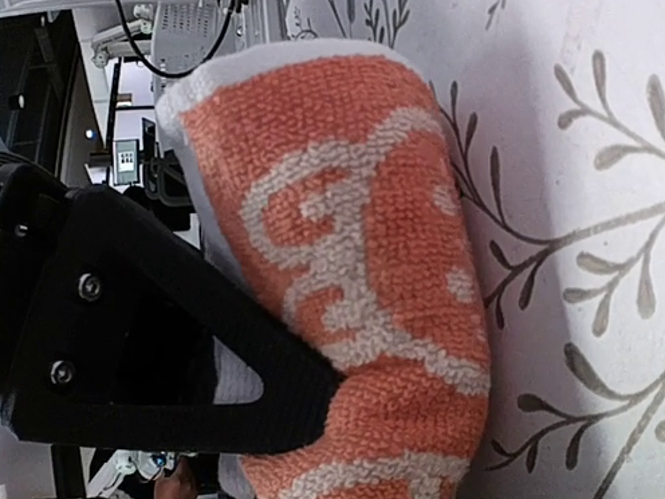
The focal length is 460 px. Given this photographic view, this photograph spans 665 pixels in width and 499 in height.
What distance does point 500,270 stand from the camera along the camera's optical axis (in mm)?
81

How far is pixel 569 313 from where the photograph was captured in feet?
0.212

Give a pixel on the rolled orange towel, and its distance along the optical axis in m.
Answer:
(354, 290), 0.074 m

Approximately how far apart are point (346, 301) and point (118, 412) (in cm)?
5.6

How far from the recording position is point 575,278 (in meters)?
0.063

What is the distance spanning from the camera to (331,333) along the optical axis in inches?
2.99

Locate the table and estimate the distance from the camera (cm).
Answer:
[649,303], 5.0 cm

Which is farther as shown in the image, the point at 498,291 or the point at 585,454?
the point at 498,291

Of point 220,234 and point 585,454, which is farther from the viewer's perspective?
point 220,234

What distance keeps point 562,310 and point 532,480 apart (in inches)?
1.28

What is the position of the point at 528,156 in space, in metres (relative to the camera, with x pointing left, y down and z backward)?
(-0.033, -0.016, -0.072)

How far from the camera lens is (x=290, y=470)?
7.2cm

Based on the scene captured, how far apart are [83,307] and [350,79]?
7.8 cm

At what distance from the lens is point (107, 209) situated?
0.098 metres

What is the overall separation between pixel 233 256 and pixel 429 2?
7.5 centimetres

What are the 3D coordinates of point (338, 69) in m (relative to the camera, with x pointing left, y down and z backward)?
(-0.001, -0.031, -0.075)

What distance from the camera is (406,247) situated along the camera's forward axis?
74 millimetres

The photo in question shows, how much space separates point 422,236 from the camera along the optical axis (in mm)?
74
